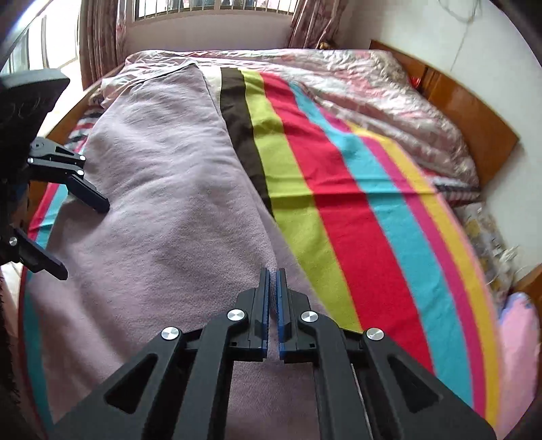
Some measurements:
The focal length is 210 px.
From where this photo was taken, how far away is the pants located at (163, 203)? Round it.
Approx. 15 cm
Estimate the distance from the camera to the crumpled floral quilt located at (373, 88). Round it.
Approx. 101 cm
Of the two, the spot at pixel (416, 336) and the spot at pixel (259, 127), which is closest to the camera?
The spot at pixel (416, 336)
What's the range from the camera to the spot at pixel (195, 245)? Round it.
Approx. 13 cm
